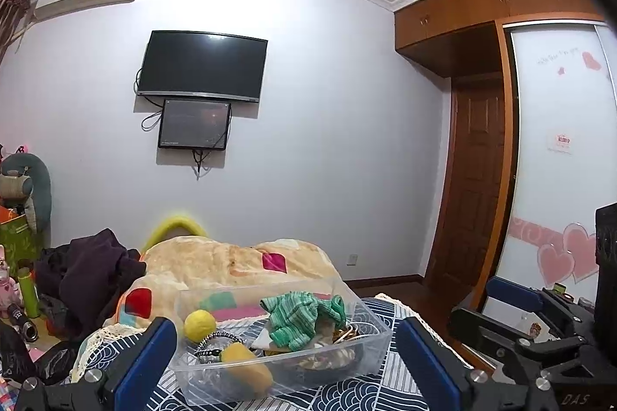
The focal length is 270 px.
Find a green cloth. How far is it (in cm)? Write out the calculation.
Pixel: (294, 312)
Endpoints: (271, 326), (345, 309)
Size in the image = sqrt((345 - 271)^2 + (326 - 309)^2) = 76 px
Physical size: about 9.1 cm
Depth = focal length * physical size / size in the image = 270 * 9.1 / 76 = 32.3 cm
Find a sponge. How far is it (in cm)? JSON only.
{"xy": [256, 375], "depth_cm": 25.6}
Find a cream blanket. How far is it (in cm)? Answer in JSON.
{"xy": [184, 262], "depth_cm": 79.7}
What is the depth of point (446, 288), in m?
2.086
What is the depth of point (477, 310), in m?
1.176
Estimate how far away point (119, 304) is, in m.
0.600
